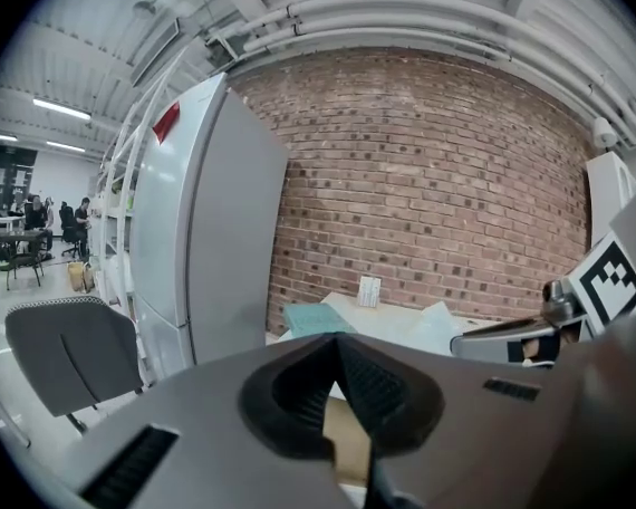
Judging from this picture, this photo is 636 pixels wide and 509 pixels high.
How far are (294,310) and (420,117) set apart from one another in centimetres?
114.7

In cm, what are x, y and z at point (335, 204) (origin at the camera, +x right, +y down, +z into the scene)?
(8.9, -26.3, 86.1)

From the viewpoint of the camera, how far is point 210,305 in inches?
22.33

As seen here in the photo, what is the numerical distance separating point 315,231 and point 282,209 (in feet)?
0.800

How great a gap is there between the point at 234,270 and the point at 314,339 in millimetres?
672

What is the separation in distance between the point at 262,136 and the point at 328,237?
1.891ft

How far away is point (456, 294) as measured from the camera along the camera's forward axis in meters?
0.677

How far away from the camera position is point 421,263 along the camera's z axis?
0.735 metres

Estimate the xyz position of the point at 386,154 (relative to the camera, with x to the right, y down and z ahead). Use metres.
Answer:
(0.352, -0.526, 0.758)

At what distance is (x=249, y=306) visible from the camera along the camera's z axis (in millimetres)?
795

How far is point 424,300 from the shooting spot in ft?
2.411

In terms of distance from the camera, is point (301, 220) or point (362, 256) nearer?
point (362, 256)

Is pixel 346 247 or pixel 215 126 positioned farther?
pixel 346 247

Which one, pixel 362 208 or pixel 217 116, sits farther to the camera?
pixel 362 208

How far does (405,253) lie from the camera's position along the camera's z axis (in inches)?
29.87

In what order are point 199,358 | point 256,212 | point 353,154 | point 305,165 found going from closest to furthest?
point 199,358 < point 256,212 < point 353,154 < point 305,165

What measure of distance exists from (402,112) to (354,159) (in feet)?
1.361

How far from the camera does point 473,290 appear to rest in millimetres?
645

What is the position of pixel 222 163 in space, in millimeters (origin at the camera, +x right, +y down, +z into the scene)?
(-333, -311, 502)

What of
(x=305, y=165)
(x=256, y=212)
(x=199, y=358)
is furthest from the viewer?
(x=305, y=165)

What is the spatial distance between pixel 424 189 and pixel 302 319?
2.647 feet

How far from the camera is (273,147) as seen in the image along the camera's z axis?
0.727 meters

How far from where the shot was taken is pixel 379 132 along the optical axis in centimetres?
75.8
